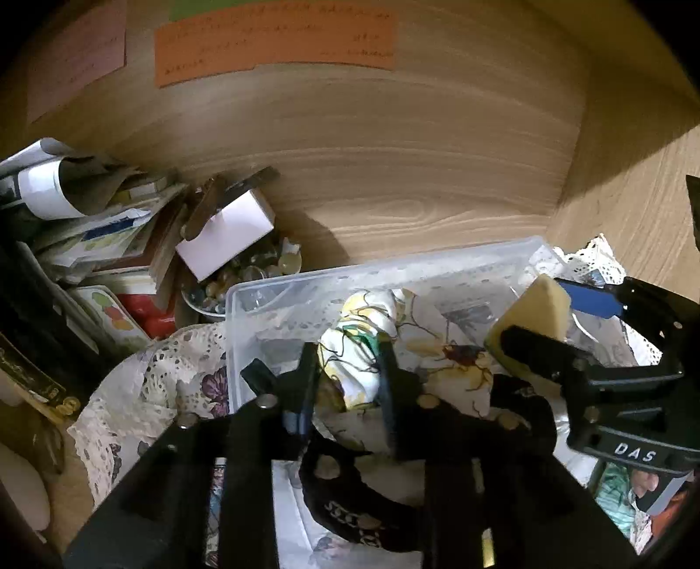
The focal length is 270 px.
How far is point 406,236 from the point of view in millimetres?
312

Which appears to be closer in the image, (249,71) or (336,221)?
(249,71)

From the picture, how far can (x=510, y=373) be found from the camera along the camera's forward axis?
114 mm

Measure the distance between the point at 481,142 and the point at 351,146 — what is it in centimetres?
15.0

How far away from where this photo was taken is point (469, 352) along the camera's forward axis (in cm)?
11.5

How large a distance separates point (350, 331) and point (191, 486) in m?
0.086

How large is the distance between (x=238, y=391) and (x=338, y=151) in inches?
8.26

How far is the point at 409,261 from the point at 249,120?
0.568 feet

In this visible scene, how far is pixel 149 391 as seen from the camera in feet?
0.416

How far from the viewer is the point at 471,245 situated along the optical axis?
35.1 cm

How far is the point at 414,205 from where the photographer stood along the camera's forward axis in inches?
11.20

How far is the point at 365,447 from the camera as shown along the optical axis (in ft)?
0.315

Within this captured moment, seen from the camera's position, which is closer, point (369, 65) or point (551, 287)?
point (551, 287)

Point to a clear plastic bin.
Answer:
(245, 307)

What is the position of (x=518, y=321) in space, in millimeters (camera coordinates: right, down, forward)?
(90, 20, 123)

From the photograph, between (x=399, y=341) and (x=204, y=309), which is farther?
(x=204, y=309)

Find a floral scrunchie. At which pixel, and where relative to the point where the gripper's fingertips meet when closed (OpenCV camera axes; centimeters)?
(365, 345), offset (0.7, -0.9, -2.0)

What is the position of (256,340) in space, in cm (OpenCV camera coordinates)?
(-7.0, 4.3, 19.0)

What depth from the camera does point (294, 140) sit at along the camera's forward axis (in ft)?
0.678
